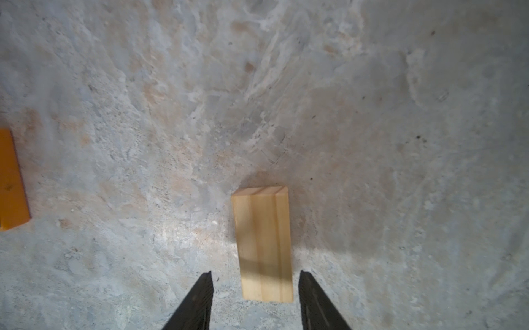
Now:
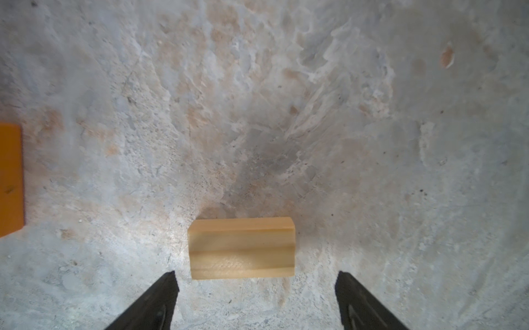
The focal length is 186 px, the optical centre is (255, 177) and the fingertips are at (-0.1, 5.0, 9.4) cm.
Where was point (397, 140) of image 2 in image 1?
[377, 79]
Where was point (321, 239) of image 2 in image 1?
[302, 208]
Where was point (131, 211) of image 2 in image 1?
[112, 197]
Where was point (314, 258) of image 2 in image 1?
[299, 229]
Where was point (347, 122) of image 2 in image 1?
[313, 69]
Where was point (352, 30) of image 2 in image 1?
out of view
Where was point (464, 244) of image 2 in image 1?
[487, 197]
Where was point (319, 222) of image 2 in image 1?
[297, 188]
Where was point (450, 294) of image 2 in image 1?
[474, 261]
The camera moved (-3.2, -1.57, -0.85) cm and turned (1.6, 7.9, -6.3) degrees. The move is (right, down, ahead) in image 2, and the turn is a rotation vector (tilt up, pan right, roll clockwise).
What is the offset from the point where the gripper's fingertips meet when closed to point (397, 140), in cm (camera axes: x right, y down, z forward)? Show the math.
Match in image 1: (377, 79)
Lens distortion: small
With the camera's turn undone = (377, 79) rotated by (-1.6, -7.9, 6.3) degrees = (351, 104)
Parallax in x = 351 - 397 = -46 px
Pixels from centre = 351 - 255 = 96 px
Depth = (focal length · move right - pixels from centre · move ahead) / parallax = (186 · (-3.2) - 96 · (-0.85)) / (-46) = (-595.2 - (-81.6)) / (-46) = -513.6 / (-46) = 11.2 cm
Right of the camera = (x - centre x) · depth / focal length = (397 - 255) · 11.2 / 186 = 8.6 cm
Down from the camera = (y - centre y) · depth / focal length = (140 - 177) · 11.2 / 186 = -2.2 cm
From the fingertips = (right, down, depth) - fingertips = (8.6, -2.2, 11.2) - (-0.1, 5.0, 9.4) = (8.7, -7.2, 1.8) cm
If I closed now, would that point be between the fingertips? no
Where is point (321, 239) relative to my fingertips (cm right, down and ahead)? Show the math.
Match in image 1: (302, 208)
Lens distortion: small
With the camera's turn undone = (302, 208) rotated by (-1.6, -7.9, 6.3) degrees = (272, 216)
Parallax in x = 272 - 321 = -49 px
Pixels from centre = 272 - 255 = 17 px
Depth = (focal length · move right - pixels from centre · move ahead) / parallax = (186 · (-3.2) - 17 · (-0.85)) / (-49) = (-595.2 - (-14.45)) / (-49) = -580.75 / (-49) = 11.9 cm
Right of the camera ≈ 4.2 cm
Down from the camera ≈ 3.7 cm
From the fingertips = (right, down, depth) - fingertips = (4.2, 3.7, 11.9) - (-0.1, 5.0, 9.4) = (4.3, -1.3, 2.5) cm
If I closed now, would that point be between the fingertips? no
